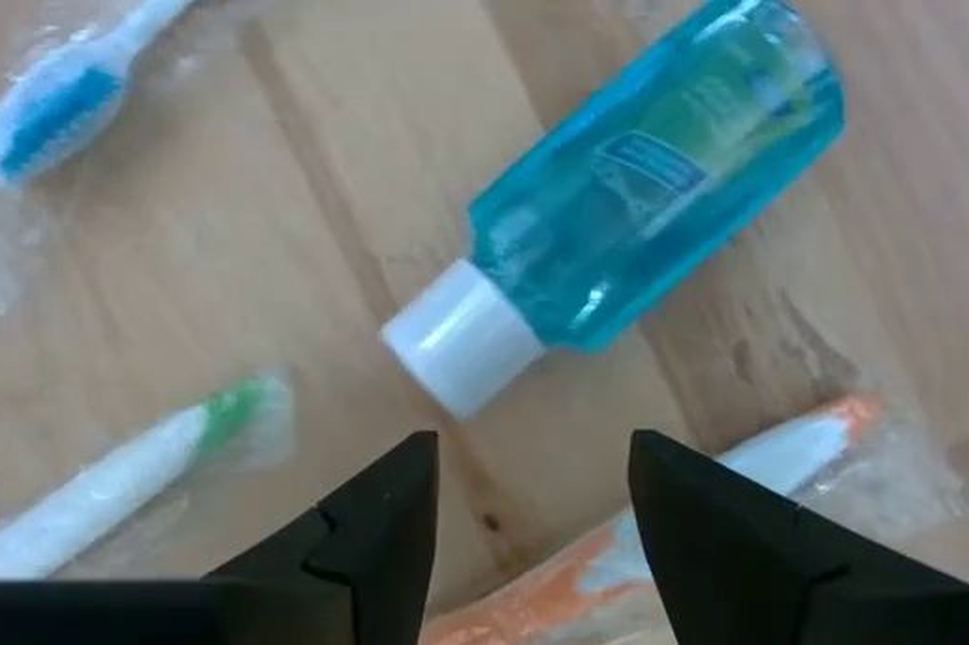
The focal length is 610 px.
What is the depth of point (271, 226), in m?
0.119
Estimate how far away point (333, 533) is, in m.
0.068
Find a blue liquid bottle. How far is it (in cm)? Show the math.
Location: (661, 168)
Edge pixels: (418, 378), (814, 34)
Size in pixels = √((814 - 418)² + (378 - 34)²) = 525 px
Real size ≈ 9.0 cm
Depth = focal length · real size / size in pixels = 610 · 9.0 / 525 = 10.5 cm
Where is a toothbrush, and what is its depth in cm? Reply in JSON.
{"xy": [59, 106], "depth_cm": 10.3}
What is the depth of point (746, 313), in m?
0.123
